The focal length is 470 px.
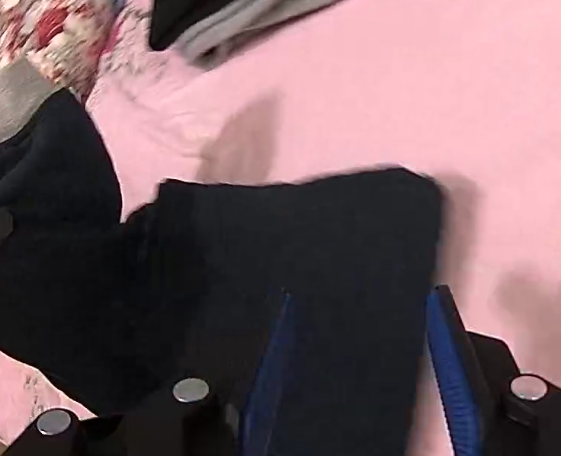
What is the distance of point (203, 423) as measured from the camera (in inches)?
3.05

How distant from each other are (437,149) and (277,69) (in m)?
0.187

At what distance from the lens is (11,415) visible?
1.401 feet

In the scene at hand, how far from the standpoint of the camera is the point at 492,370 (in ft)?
0.271

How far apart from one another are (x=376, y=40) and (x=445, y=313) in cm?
26.4

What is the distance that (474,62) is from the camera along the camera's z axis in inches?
9.92

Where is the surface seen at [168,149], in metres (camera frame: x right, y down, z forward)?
(-0.111, -0.074, 0.445)

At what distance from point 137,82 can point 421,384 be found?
526 mm

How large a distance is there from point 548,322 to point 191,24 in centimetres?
37.9

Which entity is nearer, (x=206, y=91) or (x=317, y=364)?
(x=317, y=364)

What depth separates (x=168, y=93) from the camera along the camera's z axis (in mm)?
500

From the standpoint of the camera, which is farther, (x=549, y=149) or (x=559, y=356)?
(x=549, y=149)

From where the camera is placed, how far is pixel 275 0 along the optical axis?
0.360 m

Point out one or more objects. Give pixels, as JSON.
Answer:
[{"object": "pants", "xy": [307, 280]}]

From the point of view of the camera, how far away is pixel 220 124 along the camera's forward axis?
401mm

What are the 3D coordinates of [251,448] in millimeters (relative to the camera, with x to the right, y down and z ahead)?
(-6, 38, 75)

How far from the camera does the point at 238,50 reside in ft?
1.425

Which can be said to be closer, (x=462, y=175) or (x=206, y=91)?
(x=462, y=175)
